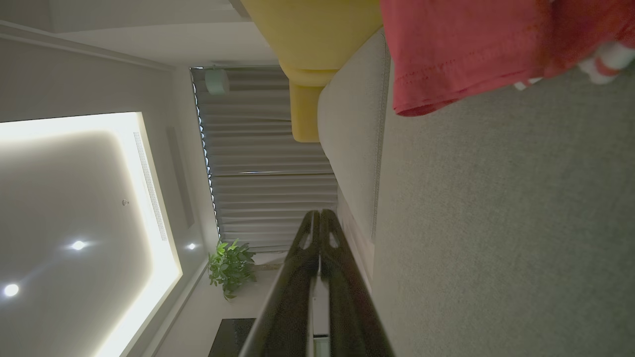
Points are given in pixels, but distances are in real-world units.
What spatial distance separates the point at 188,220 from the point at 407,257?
405.1 centimetres

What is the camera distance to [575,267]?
107mm

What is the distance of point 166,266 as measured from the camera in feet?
10.51

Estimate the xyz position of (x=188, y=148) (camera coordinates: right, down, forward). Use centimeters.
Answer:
(-192.4, -74.5, 359.4)

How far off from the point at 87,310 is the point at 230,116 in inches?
106.88

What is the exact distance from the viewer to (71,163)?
193.4cm

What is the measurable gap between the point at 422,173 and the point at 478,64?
0.13 m

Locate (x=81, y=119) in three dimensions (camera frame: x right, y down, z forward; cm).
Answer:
(-201.6, -67.2, 199.2)

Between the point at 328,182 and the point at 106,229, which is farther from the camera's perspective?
the point at 328,182

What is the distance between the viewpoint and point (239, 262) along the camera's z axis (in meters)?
3.42

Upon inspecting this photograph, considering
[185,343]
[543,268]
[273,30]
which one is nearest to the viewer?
[543,268]

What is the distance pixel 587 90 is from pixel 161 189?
3.69m

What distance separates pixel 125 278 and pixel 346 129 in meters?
2.97

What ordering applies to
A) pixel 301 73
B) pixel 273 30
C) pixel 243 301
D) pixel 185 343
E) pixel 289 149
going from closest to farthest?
pixel 273 30 < pixel 301 73 < pixel 185 343 < pixel 243 301 < pixel 289 149

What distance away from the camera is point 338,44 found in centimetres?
78.0

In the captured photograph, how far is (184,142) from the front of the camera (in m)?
3.56

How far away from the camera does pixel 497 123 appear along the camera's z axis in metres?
0.15

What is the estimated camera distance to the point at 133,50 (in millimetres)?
2113

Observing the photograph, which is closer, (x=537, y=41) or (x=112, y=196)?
(x=537, y=41)

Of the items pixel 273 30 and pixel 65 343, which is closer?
pixel 273 30

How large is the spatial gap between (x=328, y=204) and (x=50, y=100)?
10.583 feet

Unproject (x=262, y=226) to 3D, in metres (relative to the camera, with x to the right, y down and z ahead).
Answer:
(-0.941, 0.486, 4.141)

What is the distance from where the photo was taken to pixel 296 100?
2610 millimetres
